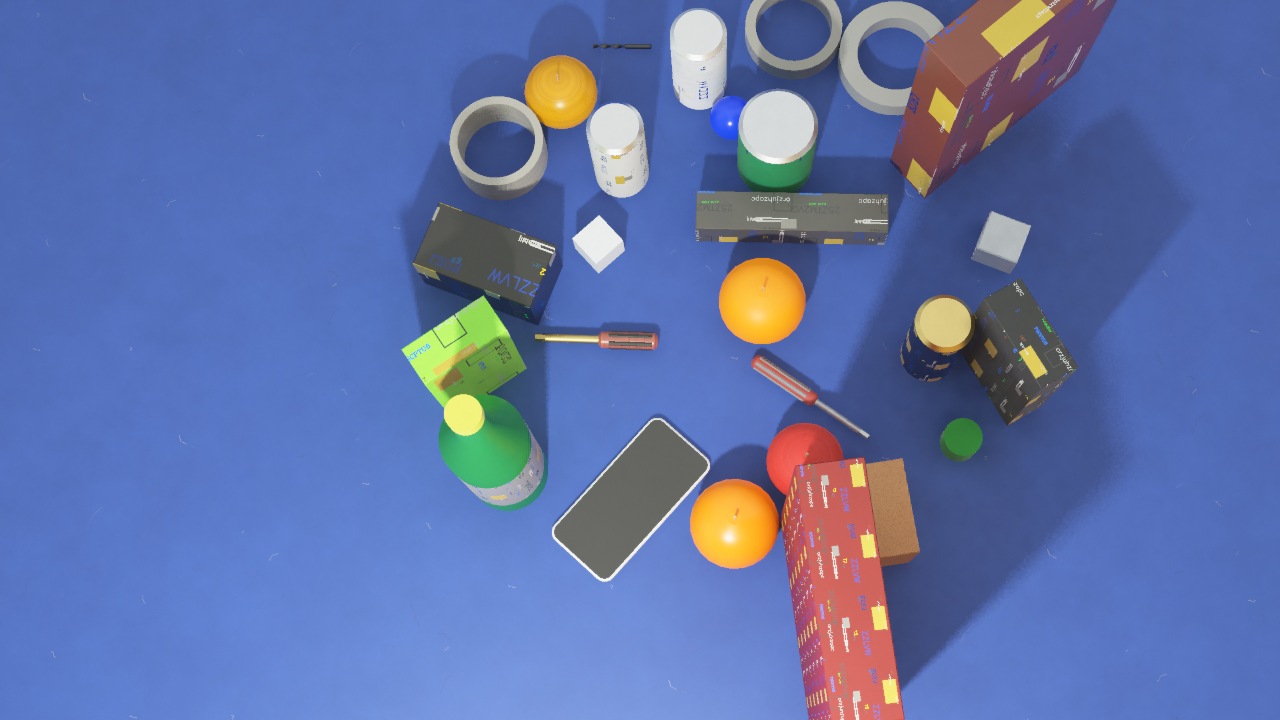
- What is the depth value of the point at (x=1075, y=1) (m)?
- around 1.41m
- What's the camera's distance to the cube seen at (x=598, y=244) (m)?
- around 1.65m
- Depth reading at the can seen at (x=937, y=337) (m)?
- around 1.51m
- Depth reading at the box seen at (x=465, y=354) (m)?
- around 1.50m
